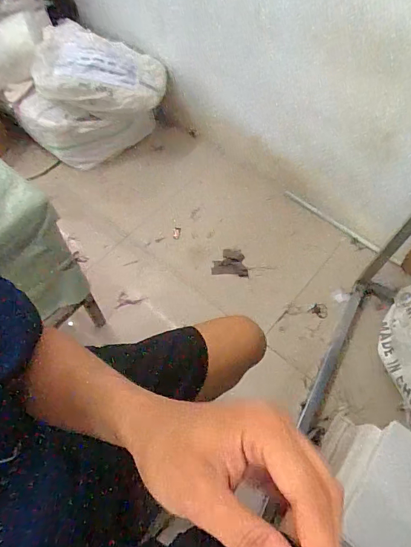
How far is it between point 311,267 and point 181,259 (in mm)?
443

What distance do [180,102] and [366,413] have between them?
114.3cm

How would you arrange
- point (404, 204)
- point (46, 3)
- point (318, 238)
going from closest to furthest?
point (46, 3)
point (404, 204)
point (318, 238)

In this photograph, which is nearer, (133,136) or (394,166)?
(394,166)

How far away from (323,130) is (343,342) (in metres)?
0.680

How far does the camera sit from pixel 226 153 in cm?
140.8

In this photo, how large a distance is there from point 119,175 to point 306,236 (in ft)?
2.281

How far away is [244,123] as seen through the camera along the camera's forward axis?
1.311 metres

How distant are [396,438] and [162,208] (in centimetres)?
96.6

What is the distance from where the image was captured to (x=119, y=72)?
3.669ft

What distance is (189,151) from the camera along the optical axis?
139.4 cm

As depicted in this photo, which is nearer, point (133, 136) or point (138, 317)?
point (138, 317)

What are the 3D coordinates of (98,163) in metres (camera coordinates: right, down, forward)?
(-0.364, -0.374, 1.283)

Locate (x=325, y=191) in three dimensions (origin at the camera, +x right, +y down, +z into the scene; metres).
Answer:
(0.421, -0.289, 1.318)

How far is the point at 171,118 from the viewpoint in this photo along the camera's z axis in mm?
1328

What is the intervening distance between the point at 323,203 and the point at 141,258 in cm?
66.9

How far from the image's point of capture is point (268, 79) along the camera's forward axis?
44.34 inches

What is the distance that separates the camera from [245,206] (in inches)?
54.00

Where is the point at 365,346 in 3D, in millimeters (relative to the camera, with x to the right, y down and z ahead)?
(494, 226, 1156)

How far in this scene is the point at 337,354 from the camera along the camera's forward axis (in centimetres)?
115.1

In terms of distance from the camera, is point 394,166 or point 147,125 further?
point 147,125

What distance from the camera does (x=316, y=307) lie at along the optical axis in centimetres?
121.0

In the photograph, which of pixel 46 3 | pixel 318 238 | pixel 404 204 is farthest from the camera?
pixel 318 238
